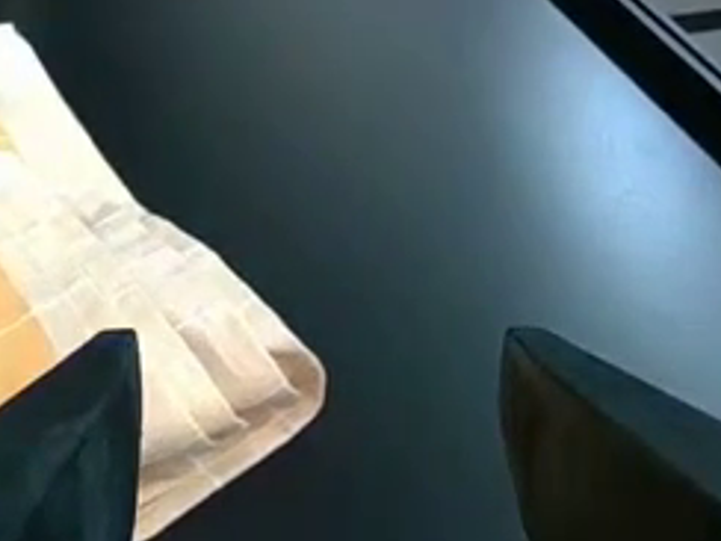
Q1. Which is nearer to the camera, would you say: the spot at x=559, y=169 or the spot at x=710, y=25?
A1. the spot at x=559, y=169

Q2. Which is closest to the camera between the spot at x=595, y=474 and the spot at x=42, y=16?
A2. the spot at x=595, y=474

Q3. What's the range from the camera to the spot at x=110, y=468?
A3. 0.088 m

